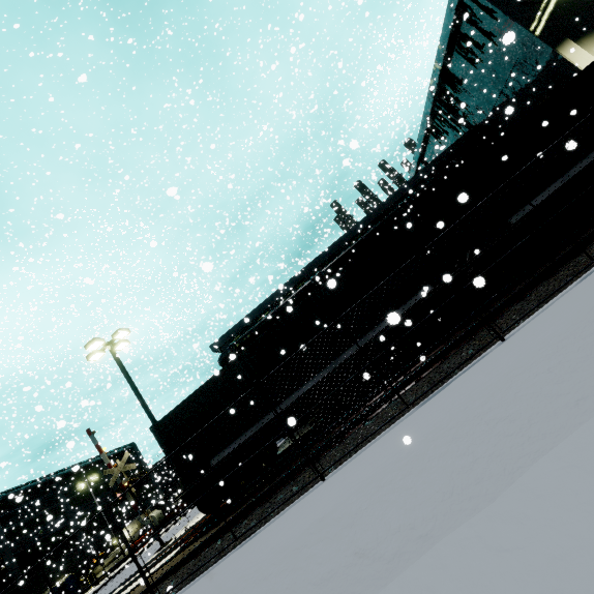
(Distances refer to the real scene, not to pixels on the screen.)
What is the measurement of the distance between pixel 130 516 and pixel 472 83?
224ft

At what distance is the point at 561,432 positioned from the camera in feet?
9.62

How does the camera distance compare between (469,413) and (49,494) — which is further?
(49,494)

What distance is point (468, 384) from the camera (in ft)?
16.5

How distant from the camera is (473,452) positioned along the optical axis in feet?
11.2

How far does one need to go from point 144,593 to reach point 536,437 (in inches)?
360

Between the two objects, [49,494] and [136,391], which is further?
[49,494]

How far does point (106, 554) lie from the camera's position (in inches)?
1737

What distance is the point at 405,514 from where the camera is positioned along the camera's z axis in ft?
11.0

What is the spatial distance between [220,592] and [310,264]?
2654 centimetres

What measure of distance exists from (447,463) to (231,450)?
995 cm

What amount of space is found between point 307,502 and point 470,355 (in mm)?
3990

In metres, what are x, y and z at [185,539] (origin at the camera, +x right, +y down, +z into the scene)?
(-4.03, 8.86, 12.05)

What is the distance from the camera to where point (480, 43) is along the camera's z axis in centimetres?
2347

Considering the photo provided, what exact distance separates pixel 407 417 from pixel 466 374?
128 cm

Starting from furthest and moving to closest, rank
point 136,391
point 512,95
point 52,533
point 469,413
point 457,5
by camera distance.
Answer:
1. point 52,533
2. point 512,95
3. point 457,5
4. point 136,391
5. point 469,413

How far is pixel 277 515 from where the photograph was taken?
20.6 ft

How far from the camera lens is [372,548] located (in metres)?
3.32

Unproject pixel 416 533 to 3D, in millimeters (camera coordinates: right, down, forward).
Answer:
(1140, 2250, 3098)

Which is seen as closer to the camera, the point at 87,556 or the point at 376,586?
the point at 376,586

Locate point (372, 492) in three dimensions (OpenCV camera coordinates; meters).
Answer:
(0.92, 2.38, 3.99)

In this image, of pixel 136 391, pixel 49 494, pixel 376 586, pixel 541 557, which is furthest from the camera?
pixel 49 494

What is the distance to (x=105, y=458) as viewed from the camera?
18326mm
